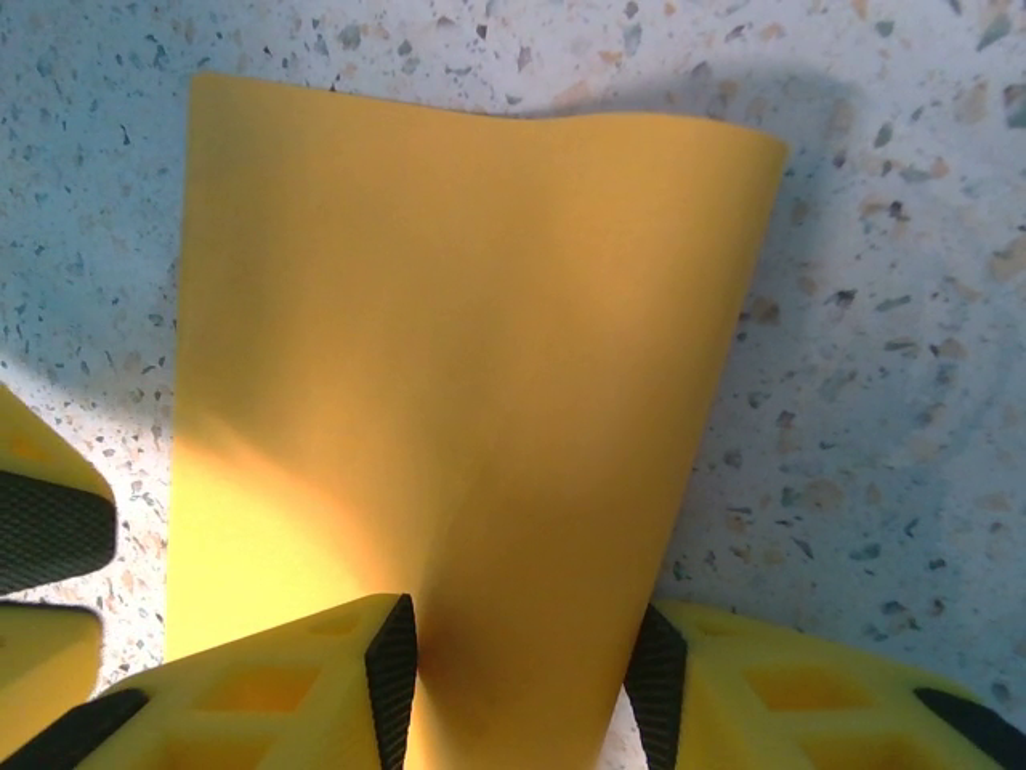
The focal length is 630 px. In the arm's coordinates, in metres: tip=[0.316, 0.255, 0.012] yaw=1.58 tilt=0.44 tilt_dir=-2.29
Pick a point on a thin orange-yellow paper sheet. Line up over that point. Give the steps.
Thin orange-yellow paper sheet: at (457, 321)
Spot straight below the gripper: (524, 624)
Gap right in the image ≈ -0.010 m
Gap up in the image ≈ 0.045 m
Image right, in the arm's axes = (cos(yaw), sin(yaw)) = (cos(1.58), sin(1.58)) = (-0.009, 1.000)
Image up, in the arm's axes = (-sin(yaw), cos(yaw)) = (-1.000, -0.009)
Move = gap right × image right + gap up × image up = -0.010 × (-0.009, 1.000) + 0.045 × (-1.000, -0.009) = (-0.045, -0.010) m
New position = tip + move = (0.316, 0.255) + (-0.045, -0.010) = (0.271, 0.245) m
Length of the move = √((-0.045)² + (-0.010)²) = 0.046 m
Lined up before moving (within 0.02 m)? 0.046 ≥ 0.02, so no
